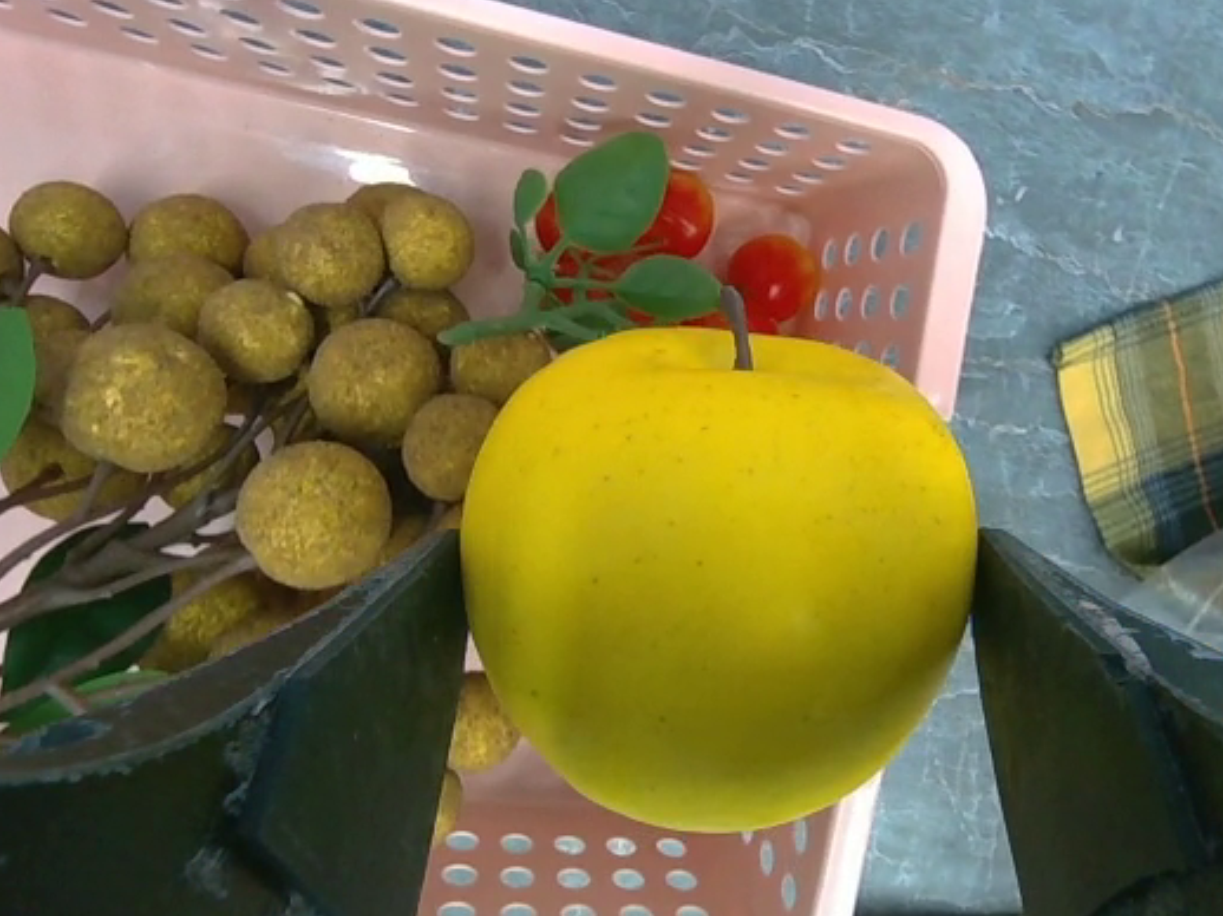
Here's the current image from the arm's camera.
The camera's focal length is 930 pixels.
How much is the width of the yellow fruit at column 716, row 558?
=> 7.0 centimeters
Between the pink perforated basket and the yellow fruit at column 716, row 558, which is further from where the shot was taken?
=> the pink perforated basket
